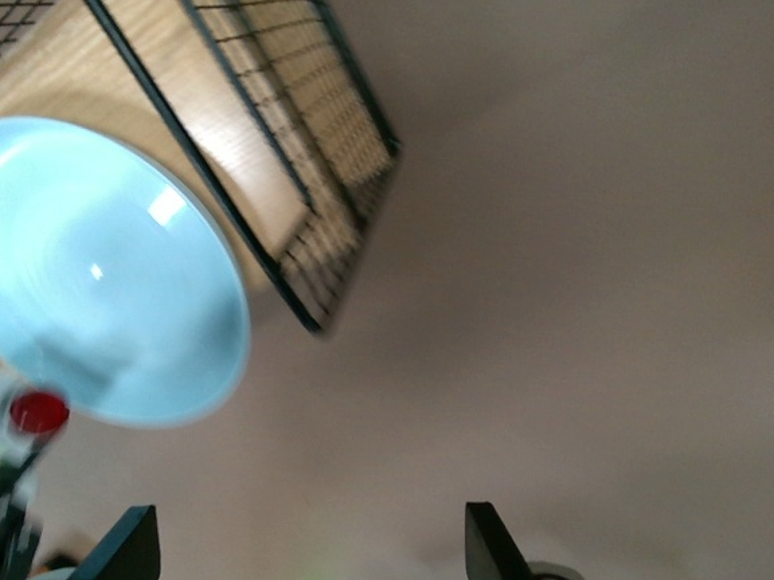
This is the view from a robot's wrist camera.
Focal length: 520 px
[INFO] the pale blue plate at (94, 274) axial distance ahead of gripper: 6 inches
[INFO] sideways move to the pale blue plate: 5 inches to the left
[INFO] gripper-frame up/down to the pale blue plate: 3 inches up
